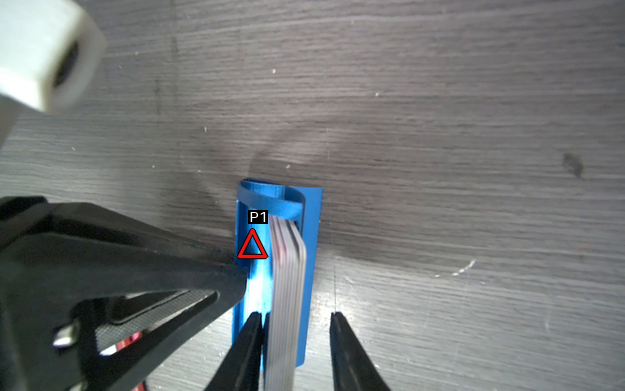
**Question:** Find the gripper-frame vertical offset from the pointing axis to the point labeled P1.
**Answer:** 1.6 cm up

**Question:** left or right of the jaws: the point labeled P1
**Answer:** Left

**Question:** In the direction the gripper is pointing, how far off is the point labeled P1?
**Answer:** About 3.0 cm

